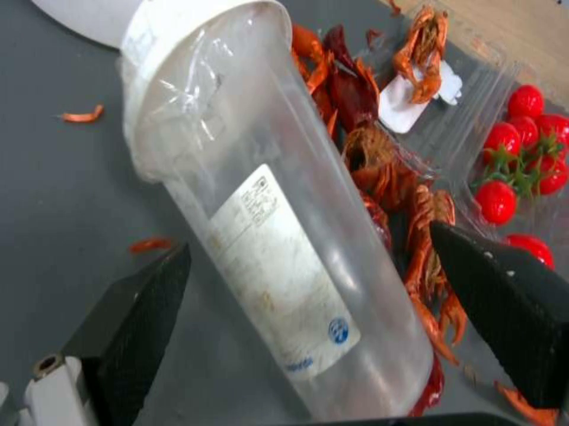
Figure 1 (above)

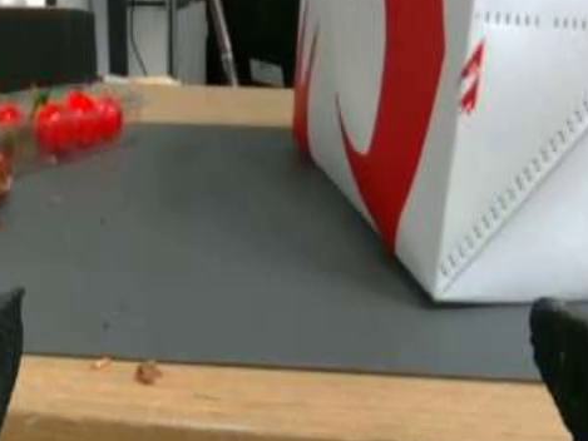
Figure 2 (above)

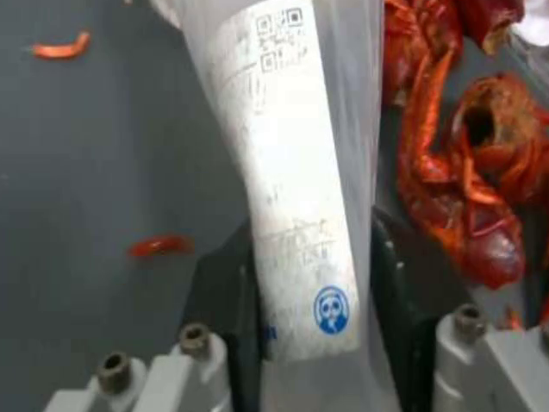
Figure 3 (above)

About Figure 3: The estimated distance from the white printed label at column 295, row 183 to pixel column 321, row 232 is one centimetre.
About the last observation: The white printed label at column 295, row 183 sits ten centimetres from the camera.
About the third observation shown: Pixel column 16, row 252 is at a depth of fifteen centimetres.
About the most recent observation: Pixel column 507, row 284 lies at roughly sixteen centimetres from the camera.
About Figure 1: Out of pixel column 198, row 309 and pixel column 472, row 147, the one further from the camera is pixel column 472, row 147.
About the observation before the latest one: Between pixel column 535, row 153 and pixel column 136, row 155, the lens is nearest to pixel column 535, row 153.
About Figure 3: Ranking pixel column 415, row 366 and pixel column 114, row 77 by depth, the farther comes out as pixel column 114, row 77.
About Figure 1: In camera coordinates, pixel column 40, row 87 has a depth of seventeen centimetres.
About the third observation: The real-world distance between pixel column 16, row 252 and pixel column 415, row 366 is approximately thirteen centimetres.
